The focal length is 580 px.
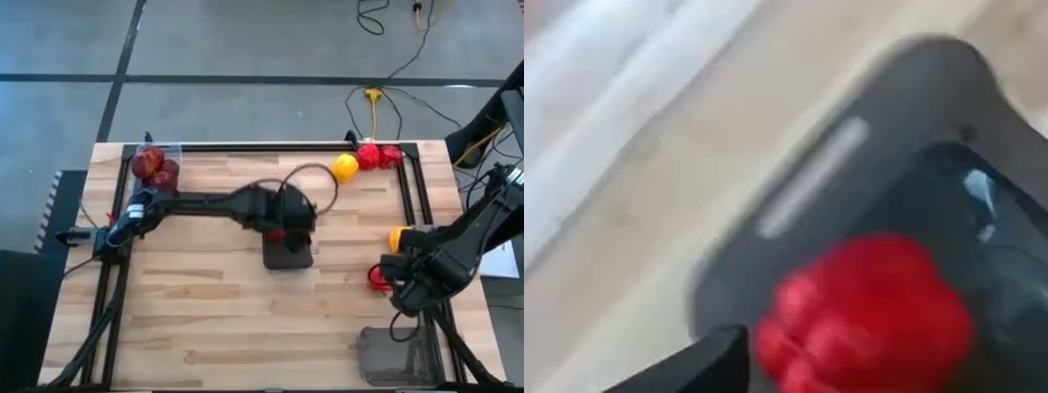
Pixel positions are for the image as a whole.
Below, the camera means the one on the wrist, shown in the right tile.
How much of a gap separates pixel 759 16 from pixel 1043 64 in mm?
145

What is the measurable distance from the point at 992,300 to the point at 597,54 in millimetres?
242

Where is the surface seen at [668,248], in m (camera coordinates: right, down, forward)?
(-0.057, 0.027, 0.296)

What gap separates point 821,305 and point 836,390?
2.9cm

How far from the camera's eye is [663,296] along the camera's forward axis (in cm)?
29.2

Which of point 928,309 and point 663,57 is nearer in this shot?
point 928,309

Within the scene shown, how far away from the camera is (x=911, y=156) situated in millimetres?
268

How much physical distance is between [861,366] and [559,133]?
0.220 meters

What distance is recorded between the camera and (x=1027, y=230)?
24.7 centimetres

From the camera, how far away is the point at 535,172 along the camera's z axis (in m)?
0.327

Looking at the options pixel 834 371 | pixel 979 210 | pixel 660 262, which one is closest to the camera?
pixel 834 371

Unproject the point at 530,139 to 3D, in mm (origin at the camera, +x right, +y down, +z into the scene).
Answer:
(-133, -29, 332)

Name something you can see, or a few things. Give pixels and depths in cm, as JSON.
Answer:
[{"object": "red bell pepper", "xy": [864, 332], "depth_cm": 18.5}]

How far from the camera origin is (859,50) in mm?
290

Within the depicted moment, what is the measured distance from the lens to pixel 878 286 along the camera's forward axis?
19.6 cm

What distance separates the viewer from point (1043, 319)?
0.780 feet

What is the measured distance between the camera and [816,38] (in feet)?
0.979
